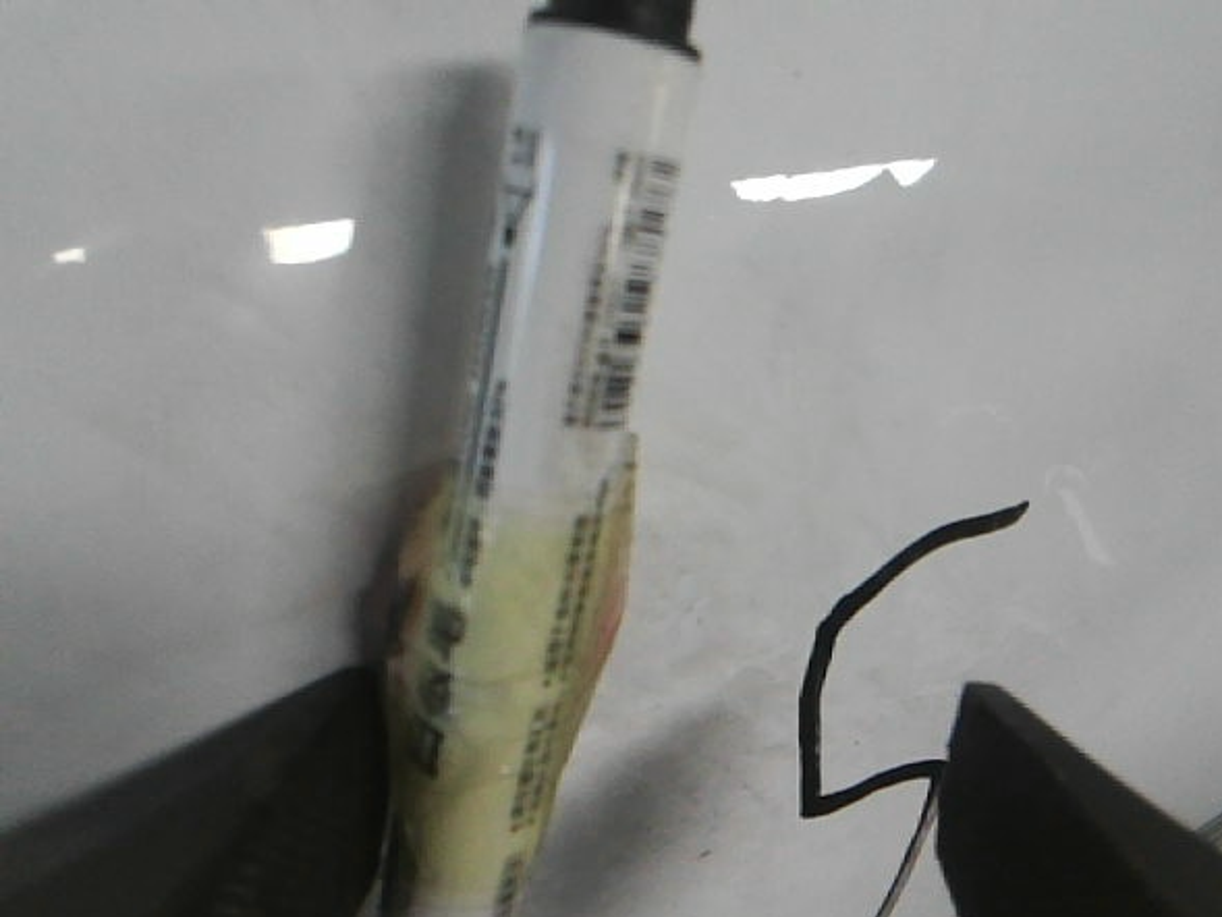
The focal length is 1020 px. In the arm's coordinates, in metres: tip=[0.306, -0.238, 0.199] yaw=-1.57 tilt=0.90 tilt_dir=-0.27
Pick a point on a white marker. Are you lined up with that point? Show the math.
White marker: pixel (581, 310)
Going straight down, the gripper lands at: (612, 775)
Error right in the picture ≈ -0.025 m
Error up in the picture ≈ 0.023 m
Picture right, in the arm's axes = (cos(yaw), sin(yaw)) = (cos(-1.57), sin(-1.57)) = (0.001, -1.000)
Picture up, in the arm's axes = (-sin(yaw), cos(yaw)) = (1.000, 0.001)
Move = error right × picture right + error up × picture up = -0.025 × (0.001, -1.000) + 0.023 × (1.000, 0.001) = (0.023, 0.025) m
Goal = tip + move = (0.306, -0.238) + (0.023, 0.025) = (0.329, -0.213) m
Distance to move = √(0.023² + 0.025²) = 0.034 m
Lined up (within 0.02 m)? 0.034 ≥ 0.02, so no
